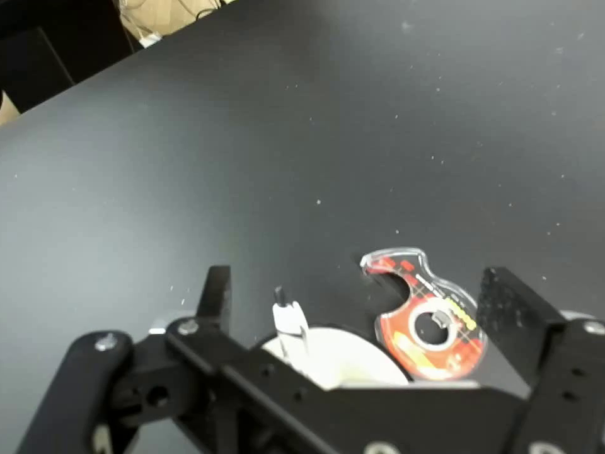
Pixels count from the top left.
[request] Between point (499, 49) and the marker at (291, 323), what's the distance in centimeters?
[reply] Approx. 33.0 centimetres.
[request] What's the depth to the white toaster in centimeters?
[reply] No white toaster in view.
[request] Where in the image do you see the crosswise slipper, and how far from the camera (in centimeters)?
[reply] Not visible.
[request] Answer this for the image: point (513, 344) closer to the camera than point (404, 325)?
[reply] Yep.
